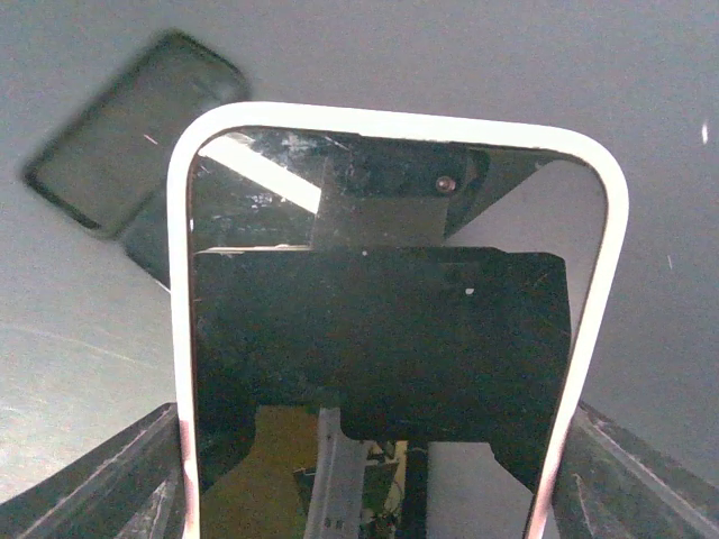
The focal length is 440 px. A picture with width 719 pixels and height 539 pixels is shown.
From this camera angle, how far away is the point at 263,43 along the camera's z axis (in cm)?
31.8

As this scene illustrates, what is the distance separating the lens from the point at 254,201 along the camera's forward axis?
73 millimetres

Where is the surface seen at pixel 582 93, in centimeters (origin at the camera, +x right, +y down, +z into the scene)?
(17.0, -13.2, 32.5)

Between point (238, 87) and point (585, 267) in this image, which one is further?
point (238, 87)

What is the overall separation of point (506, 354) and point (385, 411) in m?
0.026

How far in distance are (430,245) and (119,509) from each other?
0.065m

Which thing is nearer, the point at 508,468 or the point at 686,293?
the point at 508,468

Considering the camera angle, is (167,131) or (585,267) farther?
(167,131)

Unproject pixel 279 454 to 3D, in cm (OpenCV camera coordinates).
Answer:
(-1.5, 3.7, 8.9)

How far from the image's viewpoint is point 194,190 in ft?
0.236

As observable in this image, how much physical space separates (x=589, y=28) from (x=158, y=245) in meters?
0.358

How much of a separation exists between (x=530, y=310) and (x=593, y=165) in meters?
0.026

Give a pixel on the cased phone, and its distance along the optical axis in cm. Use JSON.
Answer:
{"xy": [382, 338], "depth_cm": 8.2}

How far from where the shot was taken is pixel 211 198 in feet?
0.238

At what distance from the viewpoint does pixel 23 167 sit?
0.280m

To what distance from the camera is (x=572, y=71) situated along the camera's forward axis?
1.081ft

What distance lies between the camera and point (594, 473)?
7.3 centimetres

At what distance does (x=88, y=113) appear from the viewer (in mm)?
291
